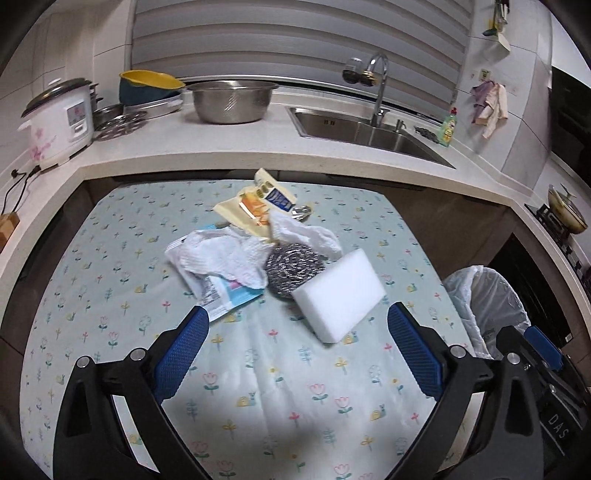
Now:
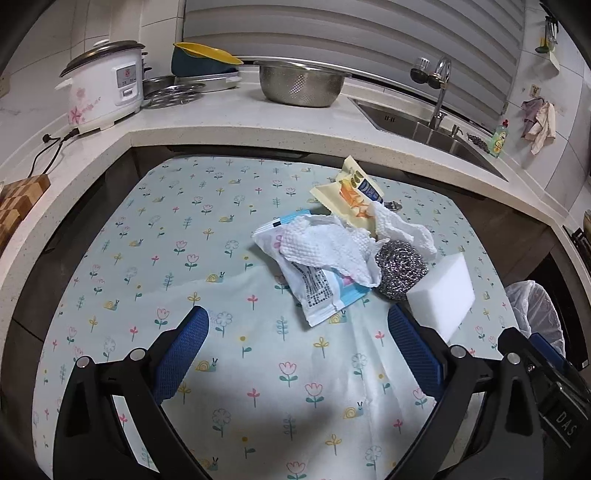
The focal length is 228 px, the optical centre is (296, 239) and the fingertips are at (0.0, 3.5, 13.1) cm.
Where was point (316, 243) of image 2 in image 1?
[204, 254]
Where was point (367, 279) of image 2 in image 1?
[257, 282]
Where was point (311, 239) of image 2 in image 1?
[201, 251]
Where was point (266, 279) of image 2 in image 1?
[177, 288]
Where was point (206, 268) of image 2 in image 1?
[135, 282]
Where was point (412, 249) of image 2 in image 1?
[307, 250]
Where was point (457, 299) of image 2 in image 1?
[351, 296]
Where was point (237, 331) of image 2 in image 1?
[154, 330]
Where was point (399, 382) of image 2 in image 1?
[294, 377]
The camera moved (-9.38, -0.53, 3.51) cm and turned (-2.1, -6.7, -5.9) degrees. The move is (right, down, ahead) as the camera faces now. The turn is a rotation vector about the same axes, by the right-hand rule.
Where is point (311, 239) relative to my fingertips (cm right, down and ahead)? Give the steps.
Match in image 1: (201, 251)
Lens distortion: too large to triangulate
Depth ≈ 21.9 cm
Right of the camera = (x − centre x) × depth ÷ focal length = (311 − 296) × 21.9 ÷ 228 = 1.4 cm
Down from the camera = (y − centre y) × depth ÷ focal length = (239 − 239) × 21.9 ÷ 228 = 0.0 cm
From the fingertips = (right, down, depth) − fingertips = (1.4, 0.0, 21.9) − (0.0, 3.5, 13.1) = (1.4, -3.5, 8.8) cm
Between the fingers? no
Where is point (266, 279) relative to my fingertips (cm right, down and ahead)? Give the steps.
Match in image 1: (177, 288)
Lens distortion: too large to triangulate
Depth ≈ 24.5 cm
Right of the camera = (x − centre x) × depth ÷ focal length = (266 − 296) × 24.5 ÷ 228 = -3.2 cm
Down from the camera = (y − centre y) × depth ÷ focal length = (279 − 239) × 24.5 ÷ 228 = 4.3 cm
From the fingertips = (right, down, depth) − fingertips = (-3.2, 4.3, 24.5) − (0.0, 3.5, 13.1) = (-3.2, 0.8, 11.4) cm
Between the fingers? no
